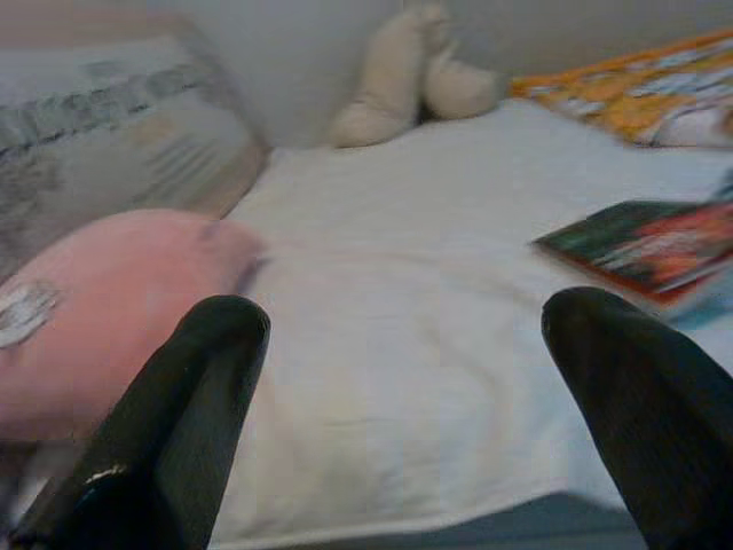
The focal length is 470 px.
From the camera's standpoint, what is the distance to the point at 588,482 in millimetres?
323

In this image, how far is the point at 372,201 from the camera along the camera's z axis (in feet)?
2.834

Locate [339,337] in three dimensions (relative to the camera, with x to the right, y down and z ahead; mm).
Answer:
(-31, 65, 505)

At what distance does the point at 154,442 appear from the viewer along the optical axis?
5.9 cm

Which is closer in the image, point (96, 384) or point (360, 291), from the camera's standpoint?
point (96, 384)

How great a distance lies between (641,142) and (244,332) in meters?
0.873

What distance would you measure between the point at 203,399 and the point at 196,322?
0.77 inches

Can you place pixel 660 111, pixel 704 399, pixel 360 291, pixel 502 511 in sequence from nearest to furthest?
pixel 704 399
pixel 502 511
pixel 360 291
pixel 660 111

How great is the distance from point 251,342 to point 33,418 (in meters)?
0.358

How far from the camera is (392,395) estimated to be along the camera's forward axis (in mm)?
413

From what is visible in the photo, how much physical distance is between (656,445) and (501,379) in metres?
0.340

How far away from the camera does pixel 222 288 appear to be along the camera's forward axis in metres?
0.570

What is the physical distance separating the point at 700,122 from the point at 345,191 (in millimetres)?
603

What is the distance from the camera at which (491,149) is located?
95.2 cm

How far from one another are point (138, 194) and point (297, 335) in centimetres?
46.8

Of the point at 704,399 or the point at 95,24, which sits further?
the point at 95,24

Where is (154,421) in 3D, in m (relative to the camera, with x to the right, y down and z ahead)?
(-0.028, 0.019, 0.061)

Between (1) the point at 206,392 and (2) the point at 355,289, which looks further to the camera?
(2) the point at 355,289

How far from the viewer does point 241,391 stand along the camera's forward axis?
0.296 ft

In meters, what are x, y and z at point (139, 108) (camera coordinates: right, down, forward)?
(-0.441, -0.324, 0.896)

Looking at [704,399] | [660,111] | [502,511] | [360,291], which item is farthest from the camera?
[660,111]

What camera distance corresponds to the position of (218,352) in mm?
77

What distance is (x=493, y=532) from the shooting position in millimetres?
322
